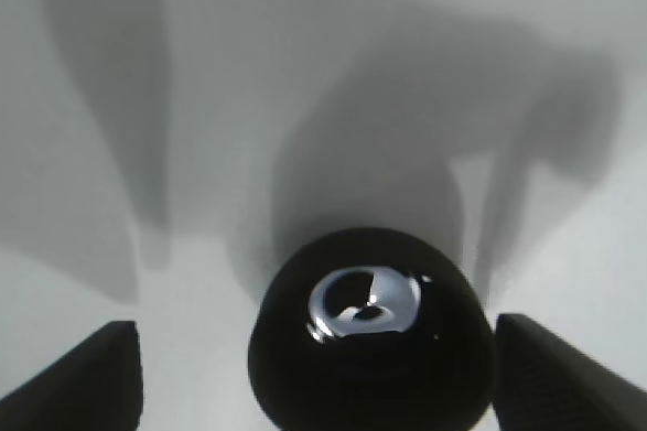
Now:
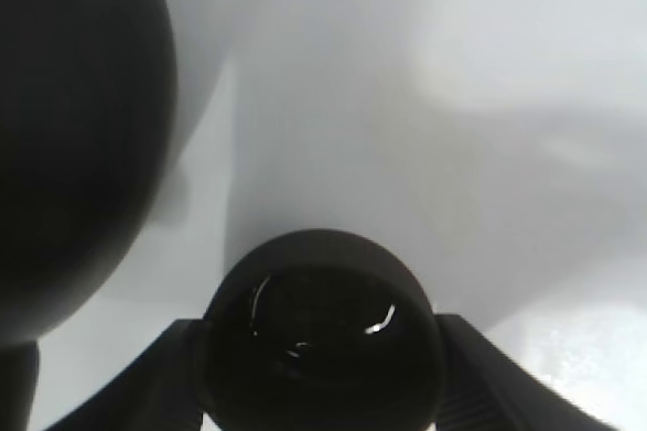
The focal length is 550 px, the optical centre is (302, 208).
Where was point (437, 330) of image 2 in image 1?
on the gripper
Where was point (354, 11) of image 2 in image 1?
out of view
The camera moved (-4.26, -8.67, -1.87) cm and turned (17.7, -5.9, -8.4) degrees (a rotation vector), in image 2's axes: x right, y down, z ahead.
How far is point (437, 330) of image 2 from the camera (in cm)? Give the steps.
Same point in image 1: it moves with the camera, so can't triangulate
Depth ≈ 10.6 cm
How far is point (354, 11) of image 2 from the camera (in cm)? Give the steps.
Same point in image 1: out of view, so can't triangulate
Depth ≈ 13.2 cm
